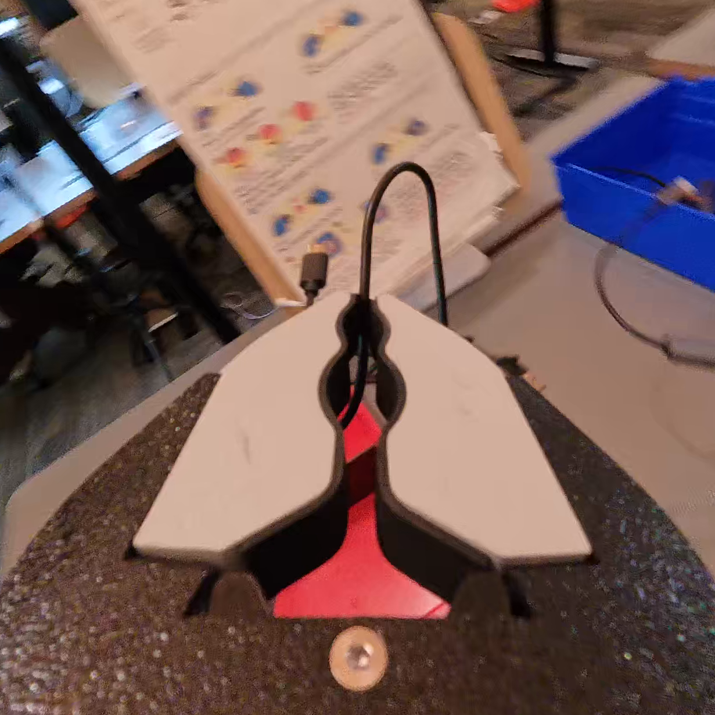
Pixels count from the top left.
For this image, determine the depth of point (349, 584). Answer in cm. Answer in JSON.

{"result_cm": 44.4}

please estimate depth for point (631, 119)
Answer in cm. Answer in JSON.

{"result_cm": 58.1}

Does point (308, 685) appear deeper in the image than point (342, 208)? Answer in JSON.

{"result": false}

Looking at this photo, is point (57, 567) or point (596, 9) farther from where the picture was taken? Answer in JSON.

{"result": "point (596, 9)"}

